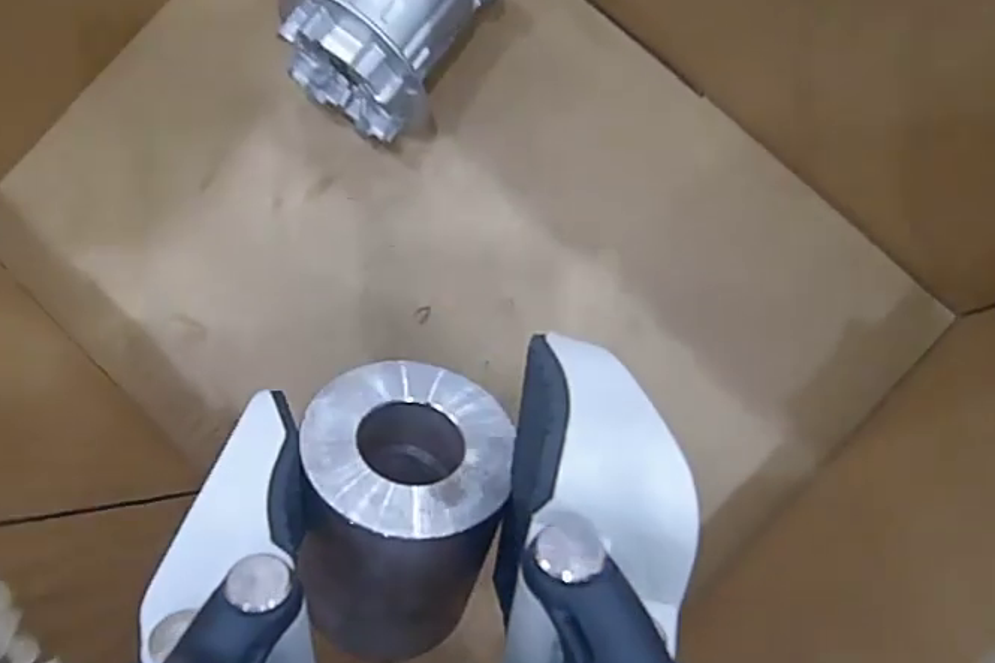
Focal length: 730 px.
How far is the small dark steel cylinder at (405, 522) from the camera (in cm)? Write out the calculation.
Actual size ≈ 5.2 cm
Edges: (404, 659), (407, 361)
Size in the image = sqrt((407 - 404)^2 + (659 - 361)^2) = 298 px
Distance from the camera = focal length * actual size / size in the image = 730 * 5.2 / 298 = 12.7 cm
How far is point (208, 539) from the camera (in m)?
0.094
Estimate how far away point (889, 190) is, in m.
0.218
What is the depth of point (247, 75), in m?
0.258
